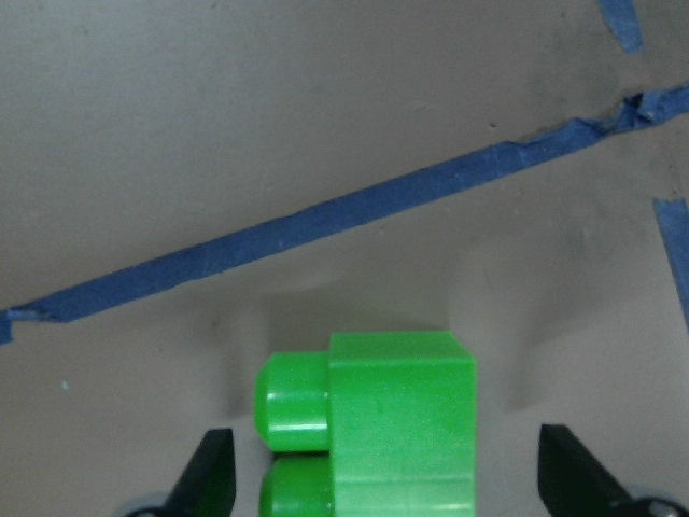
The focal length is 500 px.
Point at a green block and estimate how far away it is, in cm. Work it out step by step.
Position in the image: (383, 403)
Endpoints: (256, 424), (475, 424)
Size in the image = 475 - 256 = 219 px
Physical size ≈ 5.8 cm
Depth = focal length × physical size / size in the image = 500 × 5.8 / 219 = 13.2 cm
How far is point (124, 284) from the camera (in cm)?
15.5
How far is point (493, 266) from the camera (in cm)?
15.6
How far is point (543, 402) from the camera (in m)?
0.16
